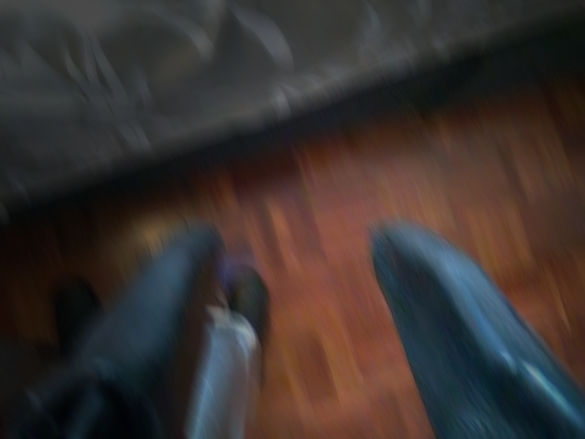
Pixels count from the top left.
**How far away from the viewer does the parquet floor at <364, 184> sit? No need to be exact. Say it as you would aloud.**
Twenty-eight inches

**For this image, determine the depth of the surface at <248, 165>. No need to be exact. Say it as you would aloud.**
Twenty-seven inches

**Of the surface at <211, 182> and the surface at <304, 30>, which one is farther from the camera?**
The surface at <211, 182>

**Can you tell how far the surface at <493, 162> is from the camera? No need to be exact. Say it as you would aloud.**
Twenty-eight inches

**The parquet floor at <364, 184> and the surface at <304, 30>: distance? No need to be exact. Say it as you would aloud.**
Seventeen inches

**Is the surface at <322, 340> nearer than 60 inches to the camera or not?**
Yes

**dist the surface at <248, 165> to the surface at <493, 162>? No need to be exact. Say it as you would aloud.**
Nineteen inches

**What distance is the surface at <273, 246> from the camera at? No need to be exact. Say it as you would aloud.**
Twenty-seven inches

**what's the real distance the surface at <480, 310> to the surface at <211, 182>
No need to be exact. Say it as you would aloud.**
Twenty-six inches

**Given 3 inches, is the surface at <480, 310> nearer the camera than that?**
Yes

